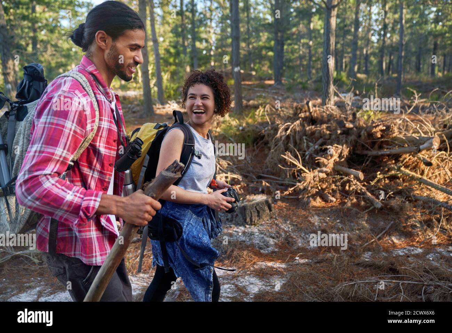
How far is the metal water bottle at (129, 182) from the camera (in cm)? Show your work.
Edges: (129, 168), (127, 196)
Actual size ~ 15.9 cm
Size in the image = sqrt((129 - 127)**2 + (196 - 168)**2) = 28 px
Focal length ~ 330 px
Distance from the camera = focal length * actual size / size in the image = 330 * 15.9 / 28 = 187.4 cm
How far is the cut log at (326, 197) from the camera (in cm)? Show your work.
Edges: (318, 191), (336, 201)
Actual size ~ 36.1 cm
Size in the image = sqrt((336 - 318)**2 + (201 - 191)**2) = 21 px
Distance from the camera = focal length * actual size / size in the image = 330 * 36.1 / 21 = 567.3 cm
